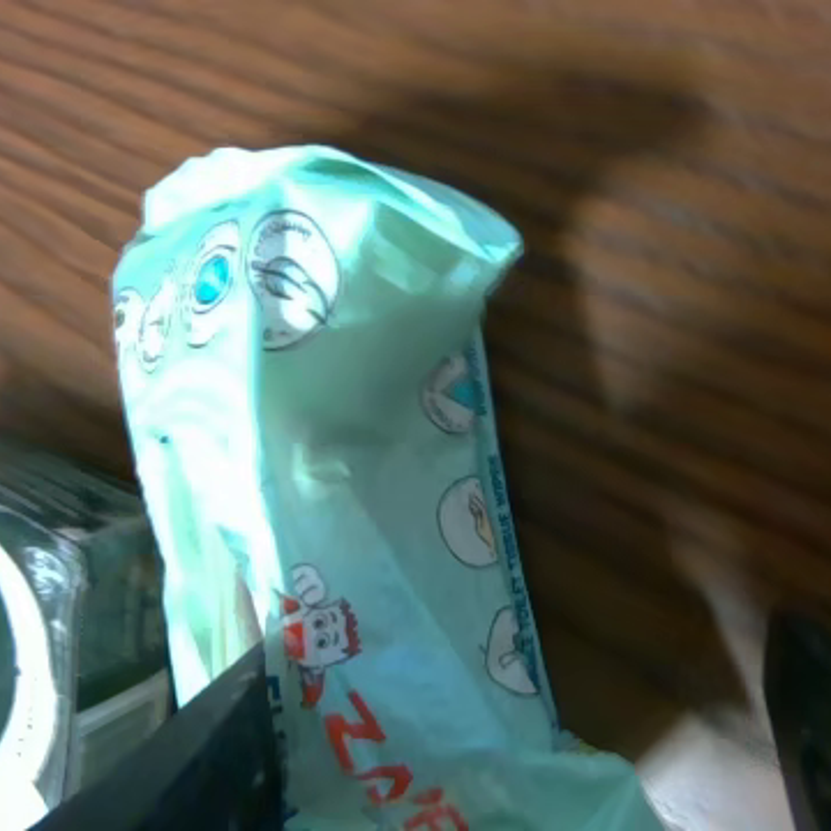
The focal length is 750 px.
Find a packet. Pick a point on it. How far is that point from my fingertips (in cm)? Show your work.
Where the fingertips would meet: pixel (516, 687), depth ~ 9.5 cm
Packet: pixel (310, 266), depth ~ 8.2 cm
Forward = object depth - fingertip depth = 8.2 - 9.5 = -1.3 cm
Right of the fingertips ~ -2.2 cm
Down from the fingertips ~ -5.1 cm
Straight-line distance = sqrt(forward**2 + right**2 + down**2) = sqrt((-1.3)**2 + (-2.2)**2 + (-5.1)**2) = 5.7 cm
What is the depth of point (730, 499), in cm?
9.8
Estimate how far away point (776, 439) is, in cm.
9.6
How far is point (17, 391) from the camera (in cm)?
15.0
